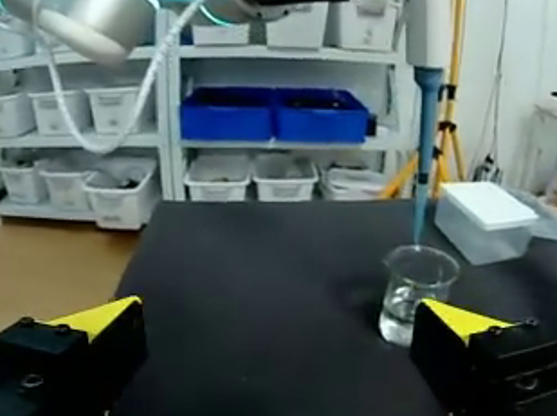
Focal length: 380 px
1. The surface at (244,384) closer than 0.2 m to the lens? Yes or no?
no
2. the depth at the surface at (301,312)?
39 cm
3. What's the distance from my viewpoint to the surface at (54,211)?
183 cm
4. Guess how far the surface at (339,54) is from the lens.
153 cm
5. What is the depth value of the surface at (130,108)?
164 cm
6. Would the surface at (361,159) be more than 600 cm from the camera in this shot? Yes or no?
no
